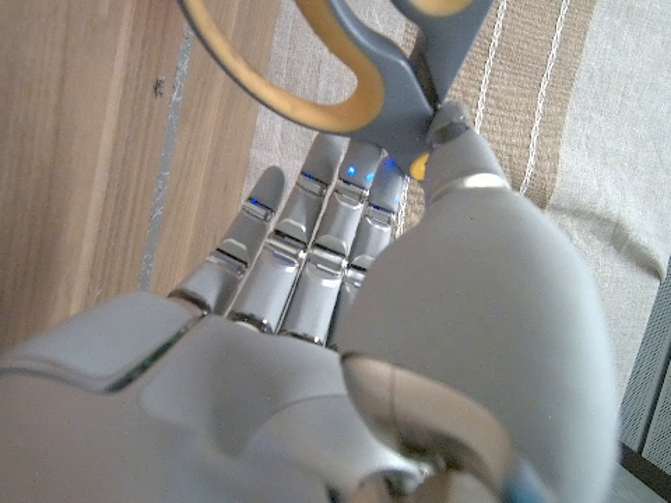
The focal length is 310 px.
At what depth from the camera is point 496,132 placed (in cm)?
56.0

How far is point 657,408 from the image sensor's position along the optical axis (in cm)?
111.6

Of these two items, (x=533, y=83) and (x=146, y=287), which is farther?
(x=533, y=83)

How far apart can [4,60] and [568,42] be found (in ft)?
2.441

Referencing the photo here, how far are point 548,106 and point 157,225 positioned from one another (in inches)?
25.64

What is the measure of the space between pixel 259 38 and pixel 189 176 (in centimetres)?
26.3

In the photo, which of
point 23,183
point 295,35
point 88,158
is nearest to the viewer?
point 23,183

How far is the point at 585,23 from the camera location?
552 millimetres

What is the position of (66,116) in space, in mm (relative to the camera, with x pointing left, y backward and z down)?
(161, -194, -74)

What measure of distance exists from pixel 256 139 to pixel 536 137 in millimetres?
505

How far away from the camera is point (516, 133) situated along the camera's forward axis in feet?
1.837

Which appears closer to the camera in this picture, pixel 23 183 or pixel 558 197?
pixel 23 183

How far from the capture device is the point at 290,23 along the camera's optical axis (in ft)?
1.820

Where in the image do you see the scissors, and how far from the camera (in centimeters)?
(309, 63), 55.8 centimeters

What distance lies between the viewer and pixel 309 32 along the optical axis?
55.5cm

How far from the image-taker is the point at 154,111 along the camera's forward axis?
0.275 metres

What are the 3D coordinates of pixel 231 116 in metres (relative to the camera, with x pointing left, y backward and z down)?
(0.145, -0.447, -0.174)

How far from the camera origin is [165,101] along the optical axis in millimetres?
287
